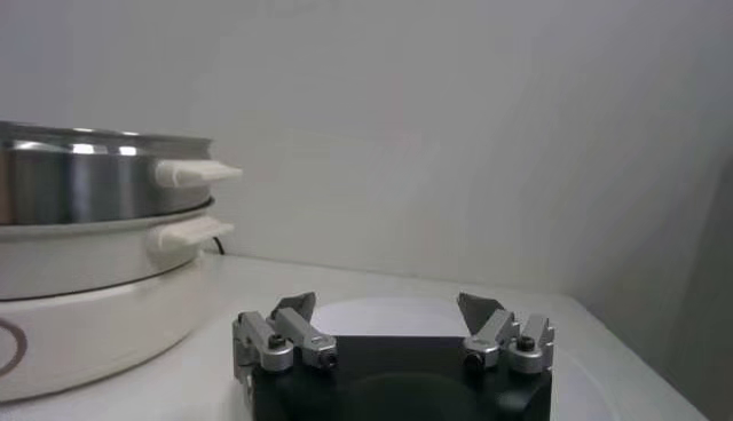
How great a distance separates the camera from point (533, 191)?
2.076 ft

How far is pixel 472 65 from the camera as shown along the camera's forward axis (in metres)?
0.609

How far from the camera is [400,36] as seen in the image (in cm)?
61.6

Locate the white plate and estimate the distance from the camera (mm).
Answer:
(389, 318), 472 mm

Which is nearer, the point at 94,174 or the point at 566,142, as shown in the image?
the point at 94,174

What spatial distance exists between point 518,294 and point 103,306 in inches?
22.81

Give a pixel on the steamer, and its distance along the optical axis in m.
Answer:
(93, 172), 0.291 m

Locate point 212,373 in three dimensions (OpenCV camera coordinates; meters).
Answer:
(-0.154, 0.157, 0.362)

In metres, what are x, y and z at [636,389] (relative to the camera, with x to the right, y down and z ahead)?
(0.277, 0.185, 0.387)

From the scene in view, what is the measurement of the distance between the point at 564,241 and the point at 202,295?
1.867ft

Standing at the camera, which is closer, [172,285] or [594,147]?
[172,285]

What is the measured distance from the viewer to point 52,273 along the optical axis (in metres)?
0.284

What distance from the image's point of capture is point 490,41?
0.599m

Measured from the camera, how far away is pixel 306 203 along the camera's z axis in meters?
0.689

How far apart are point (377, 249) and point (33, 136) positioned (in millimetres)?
505

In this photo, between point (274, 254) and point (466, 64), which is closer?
point (466, 64)

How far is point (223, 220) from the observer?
2.352 ft

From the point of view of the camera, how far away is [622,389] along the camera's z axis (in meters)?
0.386

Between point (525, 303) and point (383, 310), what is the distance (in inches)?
10.22
